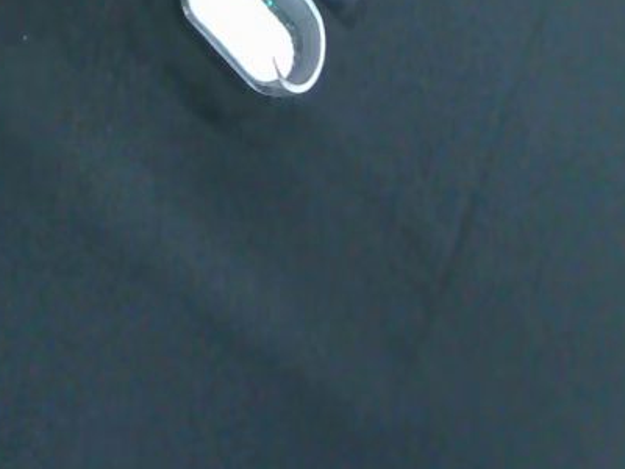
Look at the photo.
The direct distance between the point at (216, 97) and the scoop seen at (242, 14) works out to 29 millimetres.
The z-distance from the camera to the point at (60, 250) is 269 millimetres.
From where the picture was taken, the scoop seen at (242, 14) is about 312 millimetres away.
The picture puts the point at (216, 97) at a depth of 313 millimetres.
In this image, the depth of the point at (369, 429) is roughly 343 millimetres.
